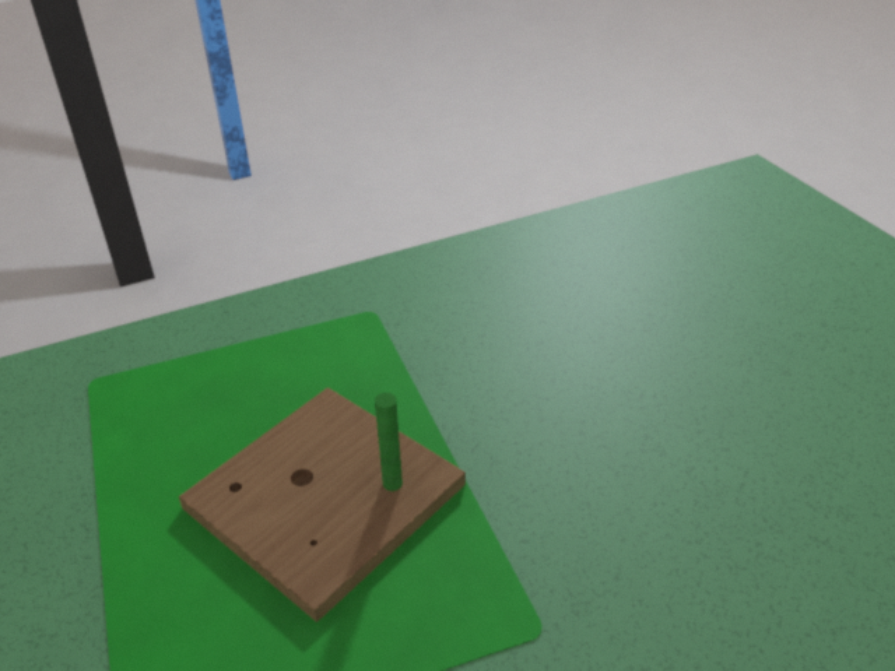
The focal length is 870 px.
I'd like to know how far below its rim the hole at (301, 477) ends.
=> Approx. 6 mm
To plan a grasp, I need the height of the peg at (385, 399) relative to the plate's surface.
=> Approx. 65 mm
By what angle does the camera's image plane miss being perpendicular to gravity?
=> Approx. 51°
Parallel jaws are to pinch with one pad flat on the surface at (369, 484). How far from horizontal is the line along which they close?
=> Approx. 90°
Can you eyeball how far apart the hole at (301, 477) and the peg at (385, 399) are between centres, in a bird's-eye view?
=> Approx. 53 mm
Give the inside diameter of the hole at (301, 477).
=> Approx. 13 mm
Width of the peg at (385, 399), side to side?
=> Approx. 11 mm
